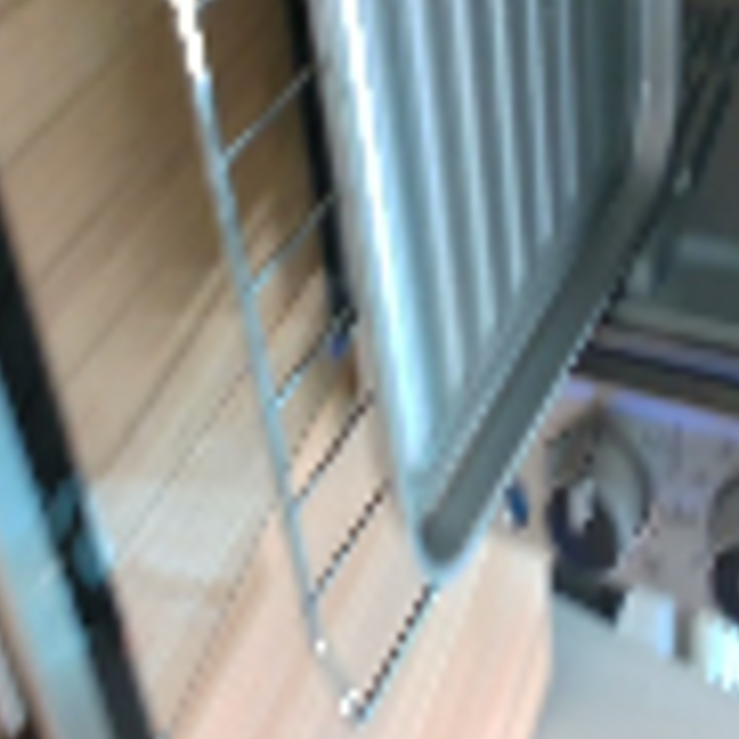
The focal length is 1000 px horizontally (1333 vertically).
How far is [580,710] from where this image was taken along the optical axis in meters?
0.864

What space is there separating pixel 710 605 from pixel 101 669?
221 mm

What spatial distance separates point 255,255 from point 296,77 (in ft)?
0.178

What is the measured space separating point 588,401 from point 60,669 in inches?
8.06

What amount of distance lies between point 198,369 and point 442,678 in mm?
295

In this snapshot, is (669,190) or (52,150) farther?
(669,190)

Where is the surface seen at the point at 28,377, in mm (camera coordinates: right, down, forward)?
(-78, 1, 232)

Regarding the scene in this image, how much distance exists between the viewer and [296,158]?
38.3 centimetres

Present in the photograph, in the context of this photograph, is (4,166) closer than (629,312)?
Yes

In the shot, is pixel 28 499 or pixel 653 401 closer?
pixel 28 499

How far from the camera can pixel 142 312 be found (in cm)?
31.6

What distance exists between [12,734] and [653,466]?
22.4 centimetres

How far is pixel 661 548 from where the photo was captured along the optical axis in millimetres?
374

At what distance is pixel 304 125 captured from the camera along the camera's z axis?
385mm

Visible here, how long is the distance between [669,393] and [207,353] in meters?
0.161

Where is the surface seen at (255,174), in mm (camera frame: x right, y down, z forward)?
(-41, -53, 362)

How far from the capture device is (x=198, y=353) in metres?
0.344

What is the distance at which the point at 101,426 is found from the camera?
303 mm

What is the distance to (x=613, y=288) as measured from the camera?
36.5cm

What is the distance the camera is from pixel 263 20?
0.356 m

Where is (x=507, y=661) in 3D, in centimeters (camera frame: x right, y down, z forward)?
(9.5, 15.1, 69.0)
